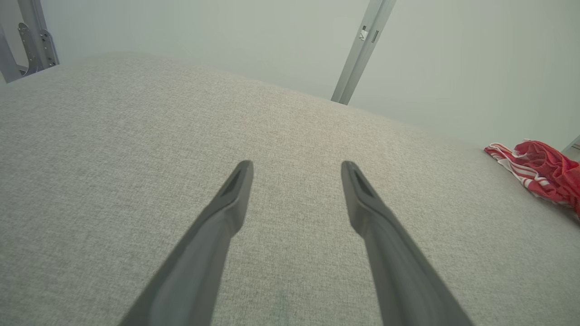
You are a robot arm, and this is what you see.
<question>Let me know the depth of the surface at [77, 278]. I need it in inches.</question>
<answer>approximately 5.0 inches</answer>
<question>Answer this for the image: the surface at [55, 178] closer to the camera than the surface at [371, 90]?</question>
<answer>yep</answer>
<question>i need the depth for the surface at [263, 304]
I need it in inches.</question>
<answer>approximately 5.8 inches</answer>
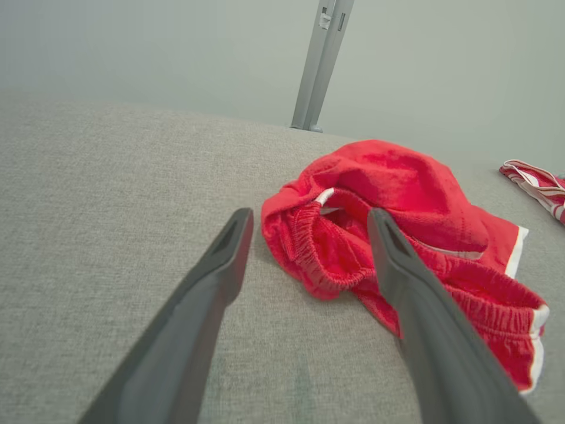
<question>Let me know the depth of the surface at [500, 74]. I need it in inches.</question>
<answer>approximately 26.5 inches</answer>
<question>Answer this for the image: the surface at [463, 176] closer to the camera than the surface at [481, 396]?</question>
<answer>nope</answer>
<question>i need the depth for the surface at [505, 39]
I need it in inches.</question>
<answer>approximately 24.1 inches</answer>
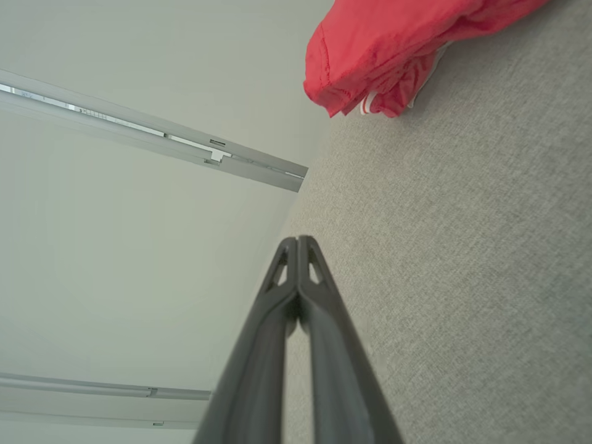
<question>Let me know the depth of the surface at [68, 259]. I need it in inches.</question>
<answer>approximately 27.7 inches</answer>
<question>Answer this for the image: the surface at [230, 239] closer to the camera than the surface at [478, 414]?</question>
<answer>nope</answer>
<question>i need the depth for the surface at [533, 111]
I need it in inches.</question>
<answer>approximately 5.8 inches</answer>
